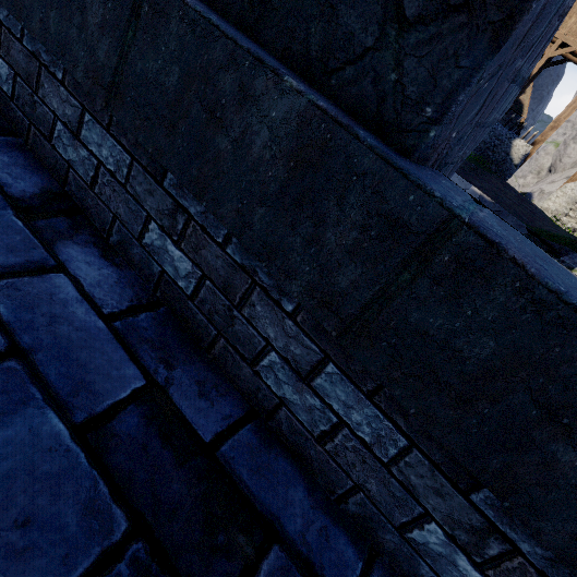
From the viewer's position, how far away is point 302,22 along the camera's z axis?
122 cm

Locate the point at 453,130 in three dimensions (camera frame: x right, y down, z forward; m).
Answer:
(0.63, -0.60, 1.29)

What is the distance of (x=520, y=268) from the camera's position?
834 millimetres

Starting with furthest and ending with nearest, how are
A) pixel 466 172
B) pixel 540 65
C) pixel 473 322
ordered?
pixel 540 65, pixel 466 172, pixel 473 322

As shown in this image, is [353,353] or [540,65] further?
[540,65]

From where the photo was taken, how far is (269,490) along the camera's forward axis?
1.22 meters

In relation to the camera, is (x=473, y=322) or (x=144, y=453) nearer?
(x=473, y=322)

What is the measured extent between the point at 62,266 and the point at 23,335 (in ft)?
1.30

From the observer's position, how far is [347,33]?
1.15 metres

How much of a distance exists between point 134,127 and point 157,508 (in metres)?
1.35

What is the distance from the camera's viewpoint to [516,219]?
1713 centimetres

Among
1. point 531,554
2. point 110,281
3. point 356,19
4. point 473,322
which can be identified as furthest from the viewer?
point 110,281

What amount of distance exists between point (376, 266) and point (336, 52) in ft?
2.58

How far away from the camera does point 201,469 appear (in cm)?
118

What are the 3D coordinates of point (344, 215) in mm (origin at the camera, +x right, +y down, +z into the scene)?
(167, -220, 1029)

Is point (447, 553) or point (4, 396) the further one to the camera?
point (447, 553)

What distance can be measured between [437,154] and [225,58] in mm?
891

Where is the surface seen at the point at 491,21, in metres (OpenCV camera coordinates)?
(0.58, -0.76, 0.95)

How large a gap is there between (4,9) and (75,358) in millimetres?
1781

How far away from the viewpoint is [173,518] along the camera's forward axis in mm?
1041

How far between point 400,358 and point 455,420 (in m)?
0.23

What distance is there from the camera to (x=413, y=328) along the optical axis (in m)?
1.00

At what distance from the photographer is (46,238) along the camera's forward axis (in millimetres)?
1504
